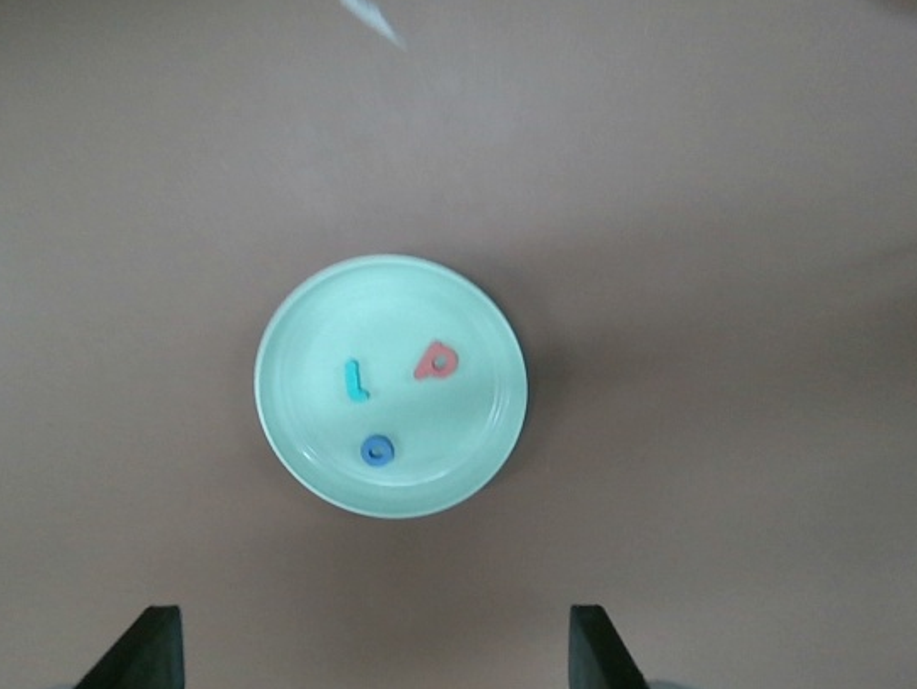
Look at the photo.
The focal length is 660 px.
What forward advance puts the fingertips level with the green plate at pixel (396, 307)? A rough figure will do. Around 32 cm forward.
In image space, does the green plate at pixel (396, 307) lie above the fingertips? Yes.
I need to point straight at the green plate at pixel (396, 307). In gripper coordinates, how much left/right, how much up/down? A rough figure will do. Go 1 cm left and 8 cm up.
